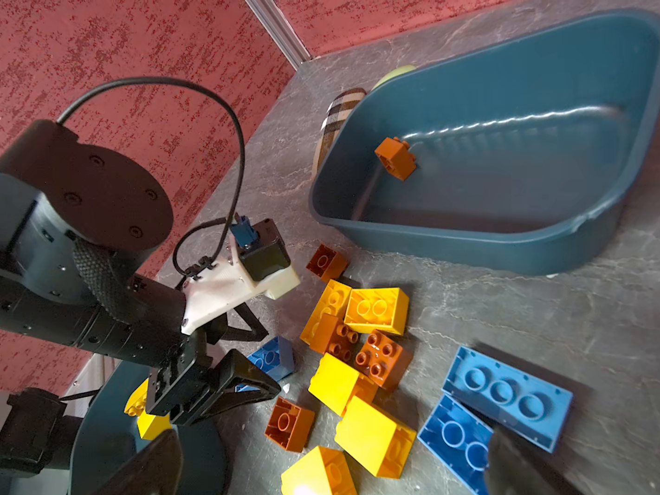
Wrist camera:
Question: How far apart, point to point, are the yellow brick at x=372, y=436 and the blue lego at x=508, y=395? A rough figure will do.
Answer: roughly 3 inches

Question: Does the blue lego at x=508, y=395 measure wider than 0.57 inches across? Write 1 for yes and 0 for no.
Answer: 1

